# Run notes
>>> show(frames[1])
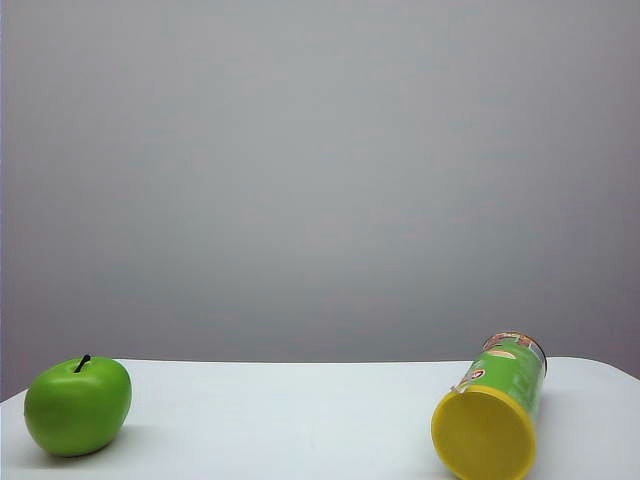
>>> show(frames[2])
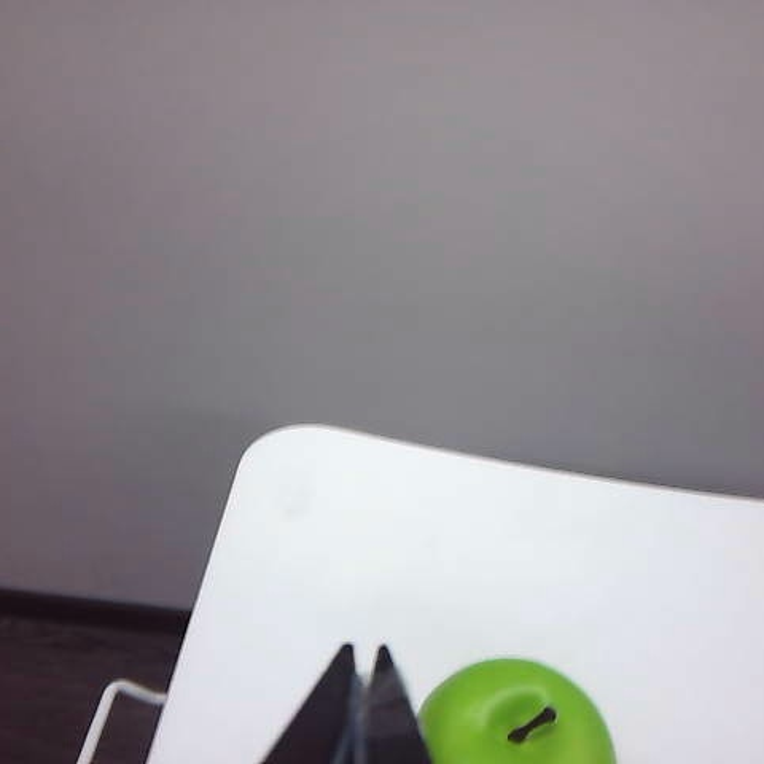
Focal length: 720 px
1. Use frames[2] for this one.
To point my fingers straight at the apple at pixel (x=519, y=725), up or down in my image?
down
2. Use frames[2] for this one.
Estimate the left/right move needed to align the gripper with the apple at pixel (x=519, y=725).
right by 4.0 cm
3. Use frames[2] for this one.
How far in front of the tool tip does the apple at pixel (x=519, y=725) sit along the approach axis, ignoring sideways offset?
about 10.8 cm
